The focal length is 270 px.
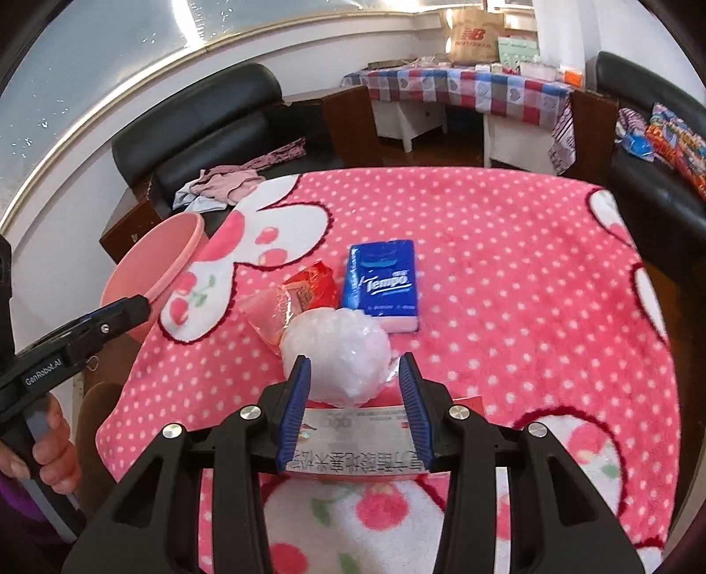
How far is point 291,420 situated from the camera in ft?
0.268

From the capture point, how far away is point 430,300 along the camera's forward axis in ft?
0.678

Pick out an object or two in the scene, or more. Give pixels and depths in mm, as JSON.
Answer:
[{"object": "crumpled white plastic ball", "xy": [339, 353], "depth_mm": 134}, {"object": "blue Tempo tissue pack", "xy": [381, 277], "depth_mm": 195}, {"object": "flat printed packet", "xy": [353, 446], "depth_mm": 128}, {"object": "red plastic wrapper", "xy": [305, 289], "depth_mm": 223}]

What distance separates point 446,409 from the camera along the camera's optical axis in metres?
0.078

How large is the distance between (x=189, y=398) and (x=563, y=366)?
297 millimetres

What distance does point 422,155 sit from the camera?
142.4cm

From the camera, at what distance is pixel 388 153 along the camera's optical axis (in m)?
1.525

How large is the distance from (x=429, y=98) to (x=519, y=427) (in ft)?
4.653

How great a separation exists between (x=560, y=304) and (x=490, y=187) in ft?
0.511

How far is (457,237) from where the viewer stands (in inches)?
9.51

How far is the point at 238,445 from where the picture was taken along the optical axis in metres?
0.061

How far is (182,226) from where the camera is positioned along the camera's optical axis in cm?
39.4

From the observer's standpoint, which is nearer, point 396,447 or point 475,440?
point 475,440

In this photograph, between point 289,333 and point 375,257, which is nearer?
point 289,333

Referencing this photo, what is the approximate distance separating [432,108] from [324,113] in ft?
3.707

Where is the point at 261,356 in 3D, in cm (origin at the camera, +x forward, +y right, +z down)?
(20.8, -7.5, 5.3)

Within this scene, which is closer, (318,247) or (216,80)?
(318,247)

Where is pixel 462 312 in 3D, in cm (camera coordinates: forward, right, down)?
(19.3, 8.2, 1.6)
